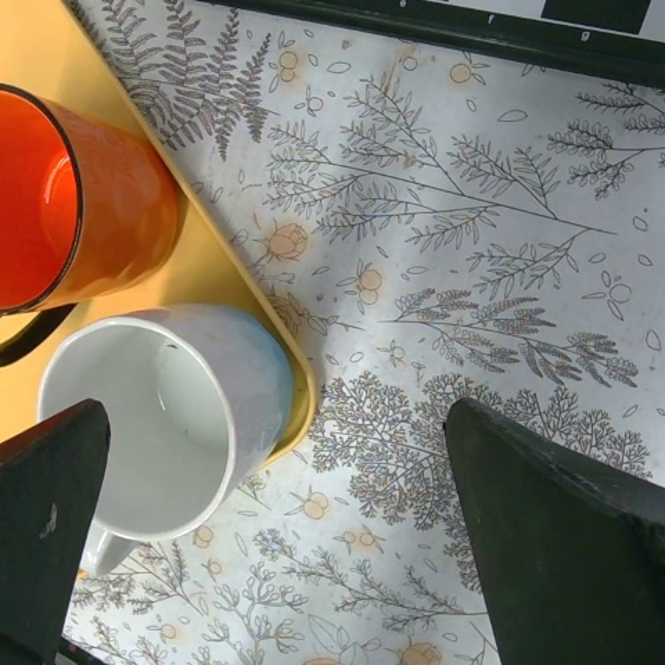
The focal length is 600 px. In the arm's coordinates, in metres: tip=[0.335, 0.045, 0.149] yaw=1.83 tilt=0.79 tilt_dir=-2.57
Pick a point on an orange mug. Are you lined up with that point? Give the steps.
Orange mug: at (39, 190)
Where the gripper would land if it went straight down: (372, 339)
Gap right in the image ≈ -0.158 m
Gap up in the image ≈ 0.073 m
Image right, in the arm's axes = (cos(yaw), sin(yaw)) = (cos(1.83), sin(1.83)) = (-0.256, 0.967)
Image up, in the arm's axes = (-sin(yaw), cos(yaw)) = (-0.967, -0.256)
Move = gap right × image right + gap up × image up = -0.158 × (-0.256, 0.967) + 0.073 × (-0.967, -0.256) = (-0.030, -0.171) m
Target = tip + move = (0.335, 0.045) + (-0.030, -0.171) = (0.305, -0.126) m
Length of the move = √((-0.030)² + (-0.171)²) = 0.174 m
Lined up (within 0.02 m)? 0.174 ≥ 0.02, so no
